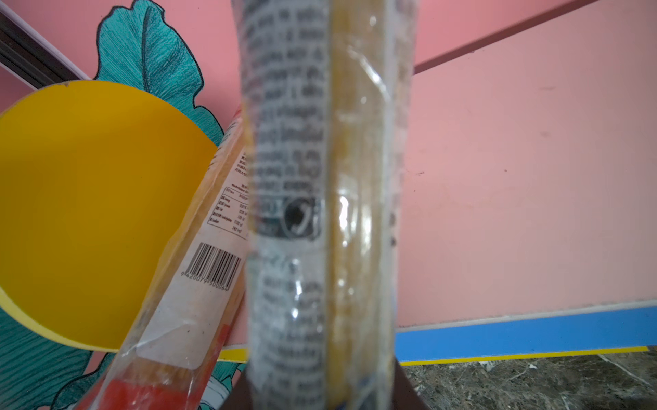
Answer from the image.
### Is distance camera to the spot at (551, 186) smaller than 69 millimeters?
Nope.

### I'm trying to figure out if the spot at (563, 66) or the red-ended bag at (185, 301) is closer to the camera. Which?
red-ended bag at (185, 301)

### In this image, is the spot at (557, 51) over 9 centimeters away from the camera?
Yep.

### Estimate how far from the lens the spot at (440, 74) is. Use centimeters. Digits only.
20.4

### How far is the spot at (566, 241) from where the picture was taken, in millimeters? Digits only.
113

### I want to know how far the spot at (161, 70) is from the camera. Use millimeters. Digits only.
303

